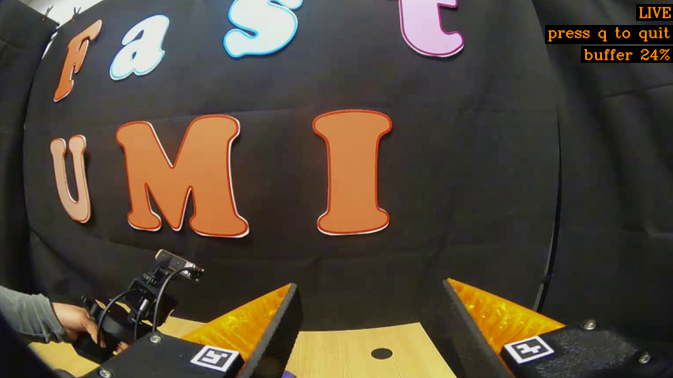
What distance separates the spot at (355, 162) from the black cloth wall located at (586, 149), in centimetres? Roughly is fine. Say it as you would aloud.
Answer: fifty-six centimetres
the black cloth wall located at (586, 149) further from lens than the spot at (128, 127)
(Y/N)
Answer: N
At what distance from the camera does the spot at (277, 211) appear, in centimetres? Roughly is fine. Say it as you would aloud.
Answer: sixty-one centimetres
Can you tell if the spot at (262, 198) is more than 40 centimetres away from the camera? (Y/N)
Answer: Y
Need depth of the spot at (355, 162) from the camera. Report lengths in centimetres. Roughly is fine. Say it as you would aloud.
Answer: fifty-eight centimetres
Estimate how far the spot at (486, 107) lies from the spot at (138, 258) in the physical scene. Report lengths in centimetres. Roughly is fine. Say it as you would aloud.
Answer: one hundred four centimetres
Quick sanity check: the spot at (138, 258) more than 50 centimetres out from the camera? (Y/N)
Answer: Y
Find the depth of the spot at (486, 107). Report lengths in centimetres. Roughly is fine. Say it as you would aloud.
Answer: fifty-seven centimetres
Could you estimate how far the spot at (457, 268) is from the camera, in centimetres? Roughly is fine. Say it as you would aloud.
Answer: sixty-seven centimetres
